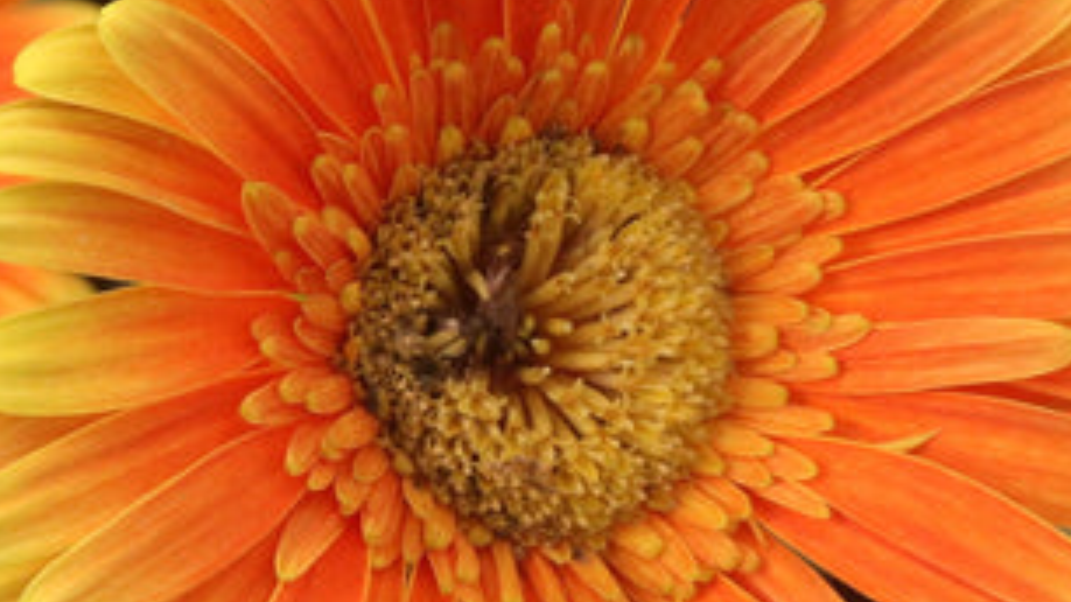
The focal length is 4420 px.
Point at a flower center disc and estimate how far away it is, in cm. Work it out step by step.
Position in the image: (544, 337)
Opposite edges: (537, 138), (554, 551)
Span in the image = √((554 - 537)² + (551 - 138)²) = 413 px
Real span ≈ 3.0 cm
Distance from the camera = focal length × real span / span in the image = 4420 × 3.0 / 413 = 32.1 cm
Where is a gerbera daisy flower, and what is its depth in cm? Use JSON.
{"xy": [582, 344], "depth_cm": 32.3}
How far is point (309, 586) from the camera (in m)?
0.304
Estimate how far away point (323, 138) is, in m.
0.308
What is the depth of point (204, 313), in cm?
30.1
